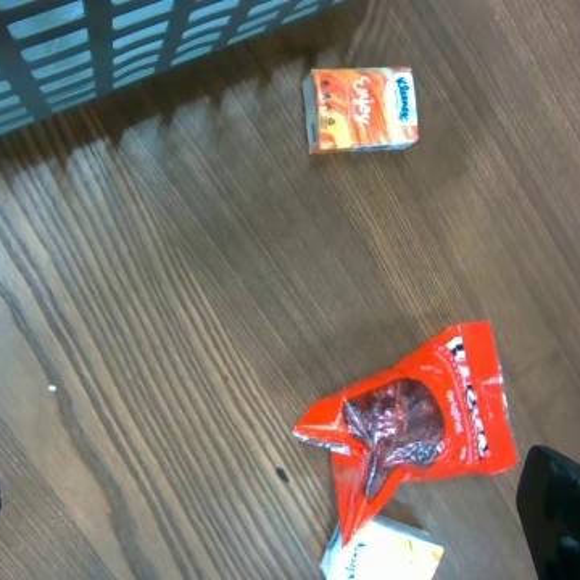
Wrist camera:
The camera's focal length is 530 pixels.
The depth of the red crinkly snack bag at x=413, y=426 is 343 millimetres.
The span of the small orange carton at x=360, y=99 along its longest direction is 78 millimetres.
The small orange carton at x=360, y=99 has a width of 53 millimetres.
